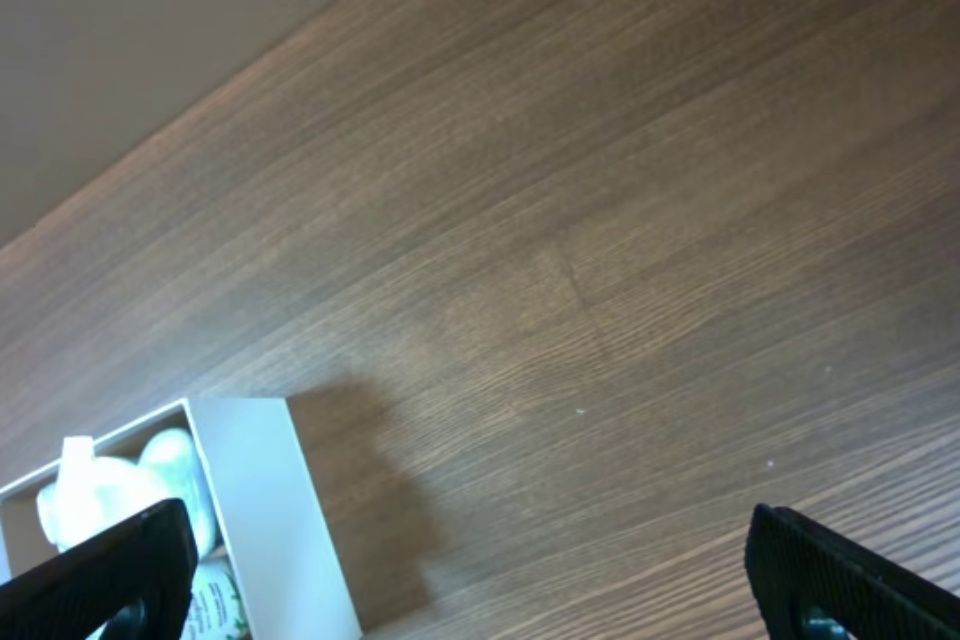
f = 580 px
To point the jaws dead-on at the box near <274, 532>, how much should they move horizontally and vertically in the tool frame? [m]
0.138m left and 0.211m down
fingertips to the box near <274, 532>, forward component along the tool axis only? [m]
about 0.209m
